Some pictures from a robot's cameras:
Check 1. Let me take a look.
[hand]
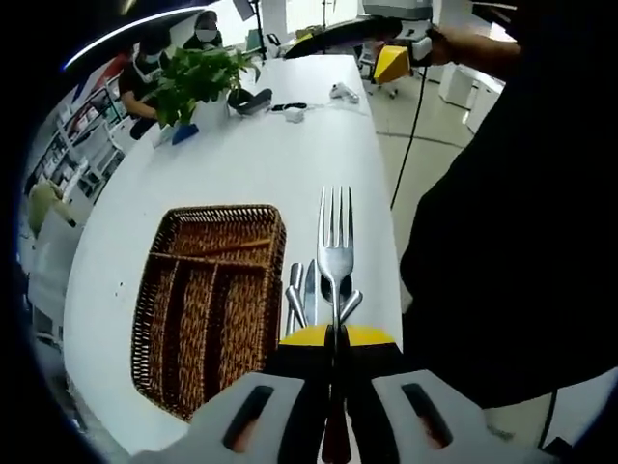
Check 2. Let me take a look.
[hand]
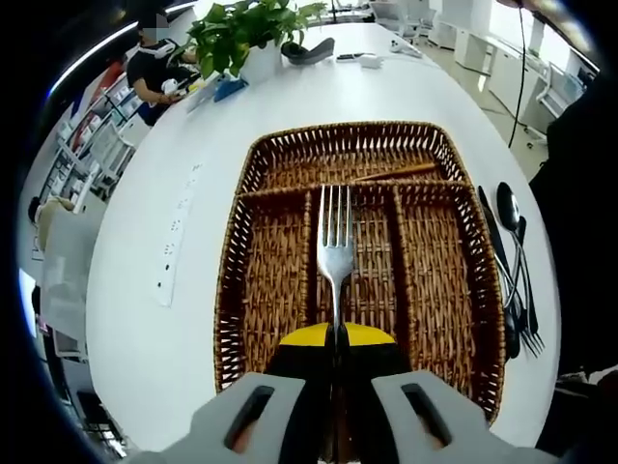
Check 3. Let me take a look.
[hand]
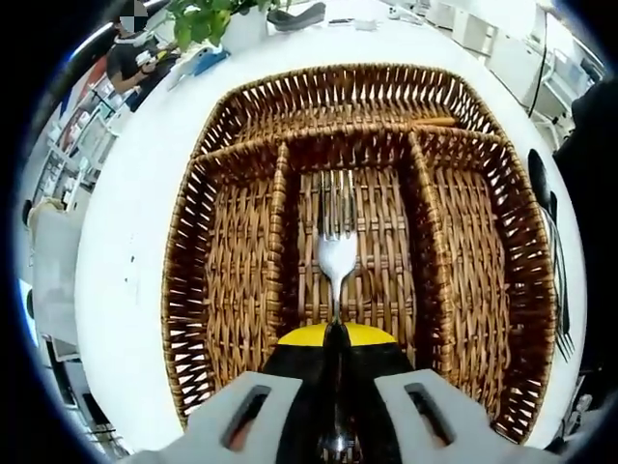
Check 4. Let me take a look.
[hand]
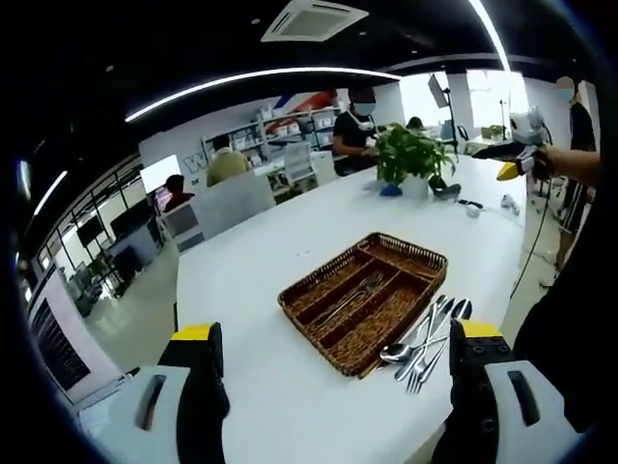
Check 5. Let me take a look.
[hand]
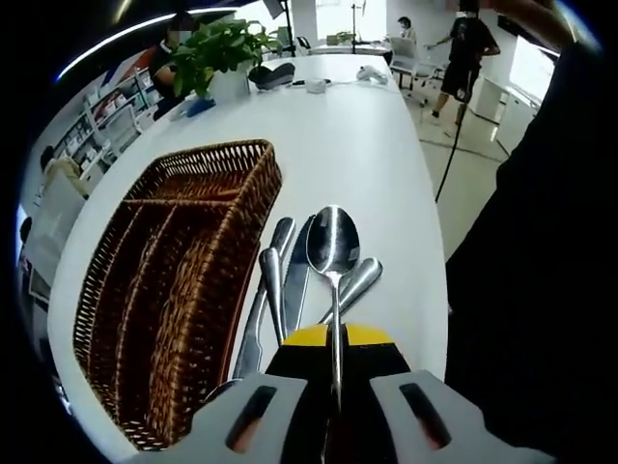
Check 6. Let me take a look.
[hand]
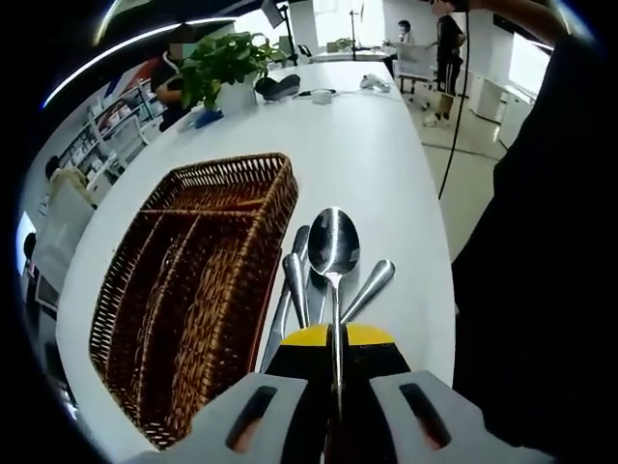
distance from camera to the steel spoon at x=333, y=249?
16.3cm.
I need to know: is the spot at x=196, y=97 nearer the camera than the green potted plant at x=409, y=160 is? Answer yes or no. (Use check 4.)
No
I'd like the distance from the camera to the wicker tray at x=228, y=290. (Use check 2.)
Close to 17.8cm.
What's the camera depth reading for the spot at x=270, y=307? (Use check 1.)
Somewhere near 24.5cm.
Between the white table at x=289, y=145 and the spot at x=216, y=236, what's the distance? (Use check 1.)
Estimated: 28.1cm.
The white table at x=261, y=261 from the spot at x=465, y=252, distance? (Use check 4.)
66.7cm
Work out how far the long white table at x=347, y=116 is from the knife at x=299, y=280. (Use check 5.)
Around 32.3cm, point to point.
